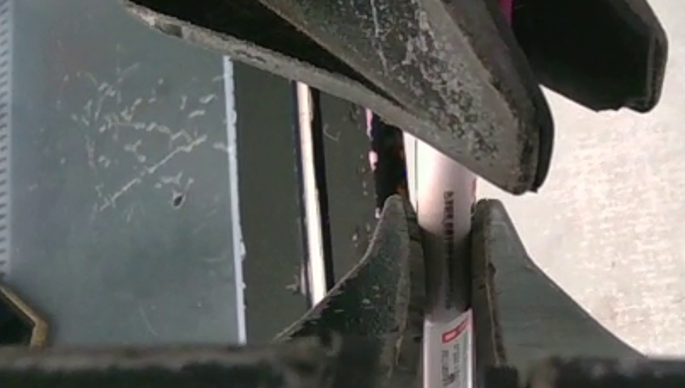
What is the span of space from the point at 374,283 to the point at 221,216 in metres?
0.416

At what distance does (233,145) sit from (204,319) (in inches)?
4.62

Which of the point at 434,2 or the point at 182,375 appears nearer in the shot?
the point at 182,375

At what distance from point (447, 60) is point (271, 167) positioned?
0.392m

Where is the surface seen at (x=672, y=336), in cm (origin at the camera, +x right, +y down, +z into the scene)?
(13.7, 6.0, 29.3)

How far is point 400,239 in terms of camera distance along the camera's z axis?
0.118 m

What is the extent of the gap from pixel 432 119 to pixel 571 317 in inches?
1.18

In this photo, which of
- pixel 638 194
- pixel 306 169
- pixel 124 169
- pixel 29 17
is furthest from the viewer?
pixel 29 17

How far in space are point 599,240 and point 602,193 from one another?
0.021 meters

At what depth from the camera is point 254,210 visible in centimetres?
48.3

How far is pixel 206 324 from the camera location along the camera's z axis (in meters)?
0.516

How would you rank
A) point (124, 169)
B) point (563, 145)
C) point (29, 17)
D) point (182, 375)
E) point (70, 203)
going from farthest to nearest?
point (29, 17) > point (70, 203) > point (124, 169) > point (563, 145) > point (182, 375)

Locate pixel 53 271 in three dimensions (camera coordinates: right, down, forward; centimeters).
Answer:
(-24.1, 6.3, 67.2)

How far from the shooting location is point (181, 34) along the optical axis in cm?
12.0

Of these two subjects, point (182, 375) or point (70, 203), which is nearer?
point (182, 375)

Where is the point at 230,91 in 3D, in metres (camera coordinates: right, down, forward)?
(-0.074, -0.070, 0.507)

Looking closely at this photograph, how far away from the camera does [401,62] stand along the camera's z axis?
0.306 feet

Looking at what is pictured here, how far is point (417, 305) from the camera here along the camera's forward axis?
9.7 centimetres

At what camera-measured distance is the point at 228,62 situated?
0.510m

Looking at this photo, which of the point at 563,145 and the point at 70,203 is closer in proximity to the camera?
the point at 563,145

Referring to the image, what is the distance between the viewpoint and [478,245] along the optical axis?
0.382ft

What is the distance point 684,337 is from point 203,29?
252 millimetres

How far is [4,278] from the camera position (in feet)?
2.422
